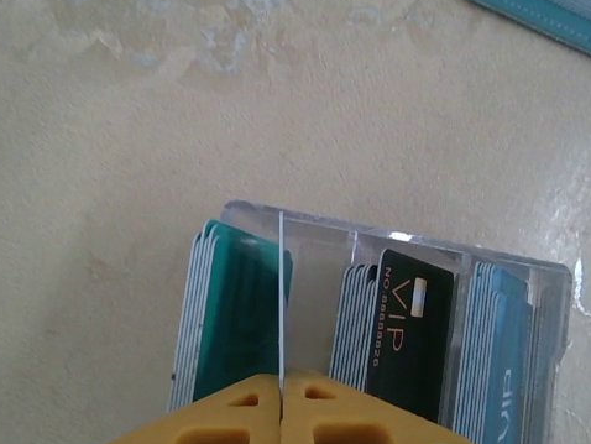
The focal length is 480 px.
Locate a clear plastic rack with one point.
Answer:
(314, 293)

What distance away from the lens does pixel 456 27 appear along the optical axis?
0.650 ft

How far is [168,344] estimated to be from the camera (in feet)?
0.574

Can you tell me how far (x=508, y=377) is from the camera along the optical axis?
14.3cm

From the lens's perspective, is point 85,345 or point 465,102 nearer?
point 85,345

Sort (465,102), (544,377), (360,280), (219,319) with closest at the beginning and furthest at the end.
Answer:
(219,319)
(360,280)
(544,377)
(465,102)

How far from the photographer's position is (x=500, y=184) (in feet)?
0.626

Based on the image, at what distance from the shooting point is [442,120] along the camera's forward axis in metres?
0.193

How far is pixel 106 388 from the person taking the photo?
0.171 metres

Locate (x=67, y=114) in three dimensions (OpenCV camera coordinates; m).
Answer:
(-0.089, -0.042, 0.183)

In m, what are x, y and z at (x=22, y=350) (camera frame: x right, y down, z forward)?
(-0.100, 0.047, 0.171)

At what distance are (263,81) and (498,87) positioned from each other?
9.5 cm

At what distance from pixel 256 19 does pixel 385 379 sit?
0.145m

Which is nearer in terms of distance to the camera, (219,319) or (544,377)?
(219,319)

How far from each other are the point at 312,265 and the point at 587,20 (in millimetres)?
148

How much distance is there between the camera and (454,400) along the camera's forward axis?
0.131m

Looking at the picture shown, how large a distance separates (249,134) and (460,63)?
0.090m

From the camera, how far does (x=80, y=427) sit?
0.555 feet
